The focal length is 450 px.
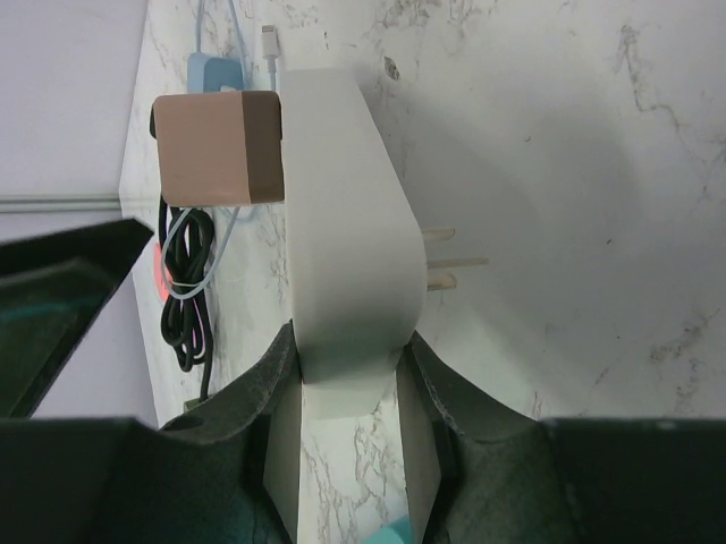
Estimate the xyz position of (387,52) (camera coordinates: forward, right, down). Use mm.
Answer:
(178, 11, -89)

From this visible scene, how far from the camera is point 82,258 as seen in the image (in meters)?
0.192

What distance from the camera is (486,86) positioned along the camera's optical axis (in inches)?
5.56

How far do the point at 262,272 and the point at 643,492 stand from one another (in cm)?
29.5

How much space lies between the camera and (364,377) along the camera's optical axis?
0.131 m

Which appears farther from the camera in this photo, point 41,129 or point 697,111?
point 41,129

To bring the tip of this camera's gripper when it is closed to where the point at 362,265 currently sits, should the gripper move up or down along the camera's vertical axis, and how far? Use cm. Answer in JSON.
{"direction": "up", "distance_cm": 2.2}

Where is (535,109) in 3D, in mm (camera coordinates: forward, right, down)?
(128, 51, -48)

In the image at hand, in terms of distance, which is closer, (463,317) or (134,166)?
(463,317)

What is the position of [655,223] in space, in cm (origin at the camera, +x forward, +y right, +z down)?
(10.6, 7.1, -1.2)

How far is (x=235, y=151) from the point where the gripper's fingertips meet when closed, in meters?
0.077

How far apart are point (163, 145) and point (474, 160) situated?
11.0cm

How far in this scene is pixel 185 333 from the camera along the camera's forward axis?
40.1 centimetres

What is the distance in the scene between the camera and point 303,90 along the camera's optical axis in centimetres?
16.0

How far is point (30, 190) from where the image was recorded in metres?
0.828

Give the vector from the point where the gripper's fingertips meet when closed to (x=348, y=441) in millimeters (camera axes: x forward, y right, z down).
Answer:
(91, -5, 70)

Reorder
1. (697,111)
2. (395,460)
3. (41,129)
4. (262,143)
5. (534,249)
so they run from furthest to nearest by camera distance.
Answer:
(41,129)
(395,460)
(262,143)
(534,249)
(697,111)

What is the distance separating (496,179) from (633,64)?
47mm

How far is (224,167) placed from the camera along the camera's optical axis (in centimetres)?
15.8

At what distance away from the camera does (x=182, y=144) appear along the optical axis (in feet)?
0.521

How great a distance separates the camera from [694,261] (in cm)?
10.0

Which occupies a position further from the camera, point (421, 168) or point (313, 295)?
point (421, 168)

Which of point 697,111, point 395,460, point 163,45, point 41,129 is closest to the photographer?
point 697,111

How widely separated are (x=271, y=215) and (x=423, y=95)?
0.494ft

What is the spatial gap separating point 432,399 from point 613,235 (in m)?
0.069

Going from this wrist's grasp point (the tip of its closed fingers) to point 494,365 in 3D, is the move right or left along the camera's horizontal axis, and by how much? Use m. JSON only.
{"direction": "right", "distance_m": 0.047}

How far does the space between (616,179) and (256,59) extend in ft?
0.790
